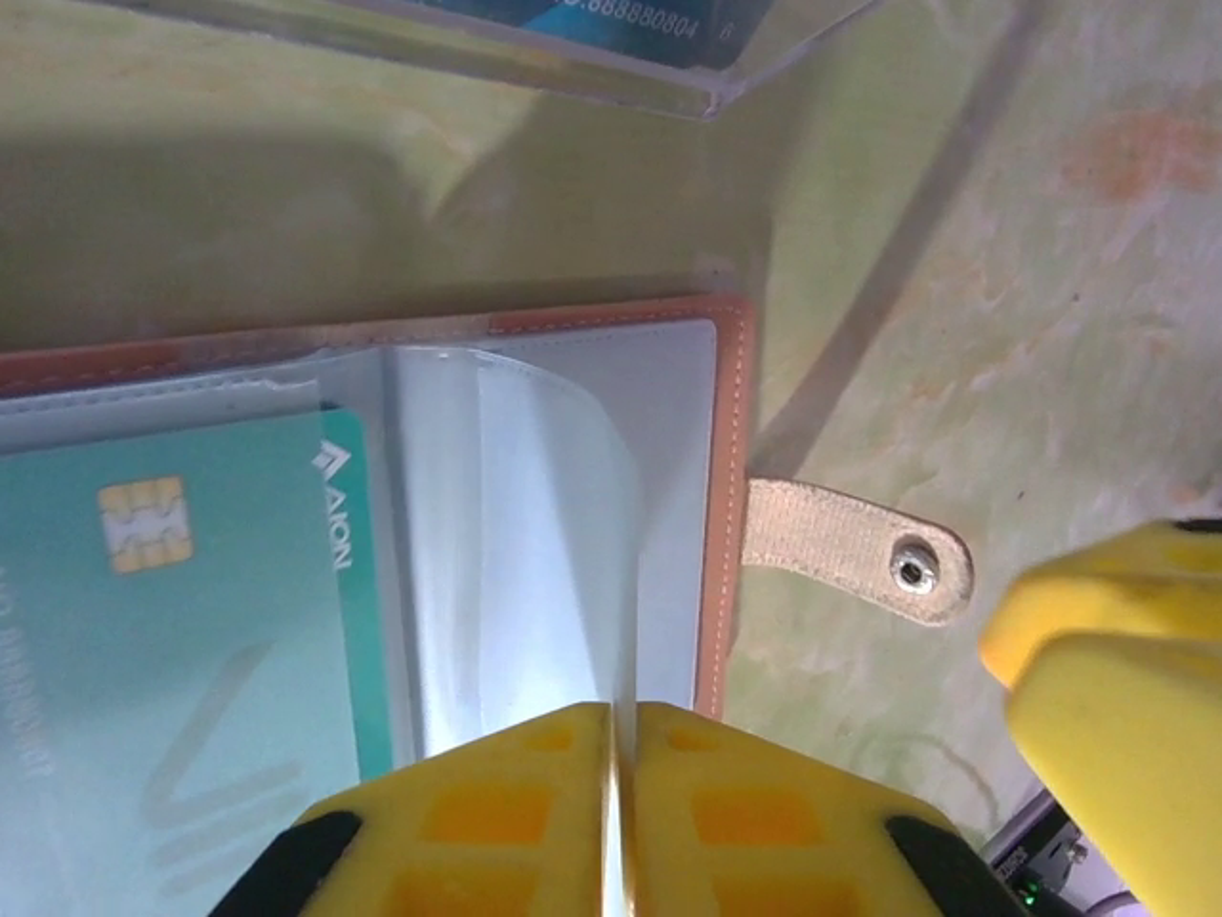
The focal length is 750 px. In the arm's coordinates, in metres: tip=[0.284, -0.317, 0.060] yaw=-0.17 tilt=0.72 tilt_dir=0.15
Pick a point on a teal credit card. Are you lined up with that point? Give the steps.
Teal credit card: pixel (191, 650)
Going straight down, the gripper lands at: (482, 592)
Error right in the picture ≈ -0.042 m
Error up in the picture ≈ 0.005 m (as if seen from straight overhead; perspective puts the point's pixel below the landing spot)
Picture right, in the arm's axes = (cos(yaw), sin(yaw)) = (cos(-0.17), sin(-0.17)) = (0.986, -0.169)
Picture up, in the arm's axes = (-sin(yaw), cos(yaw)) = (0.169, 0.986)
Move = error right × picture right + error up × picture up = -0.042 × (0.986, -0.169) + 0.005 × (0.169, 0.986) = (-0.041, 0.012) m
New position = tip + move = (0.284, -0.317) + (-0.041, 0.012) = (0.243, -0.305) m
Distance to move = √((-0.041)² + 0.012²) = 0.043 m
Lined up (within 0.02 m)? 0.043 ≥ 0.02, so no
